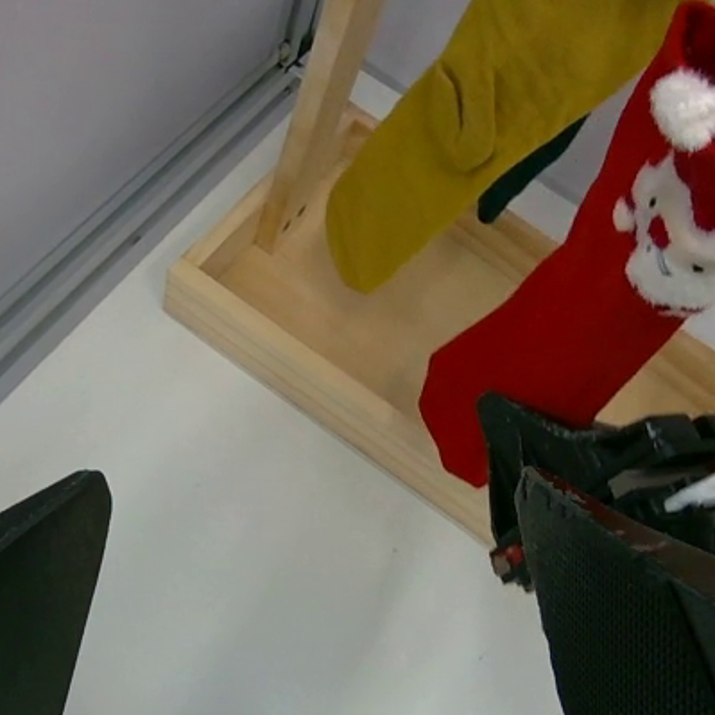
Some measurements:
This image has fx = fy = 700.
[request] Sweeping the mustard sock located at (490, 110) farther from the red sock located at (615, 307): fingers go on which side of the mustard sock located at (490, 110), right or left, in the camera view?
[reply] right
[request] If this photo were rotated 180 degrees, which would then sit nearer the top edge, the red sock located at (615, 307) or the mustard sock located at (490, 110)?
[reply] the red sock
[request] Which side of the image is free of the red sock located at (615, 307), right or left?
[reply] left
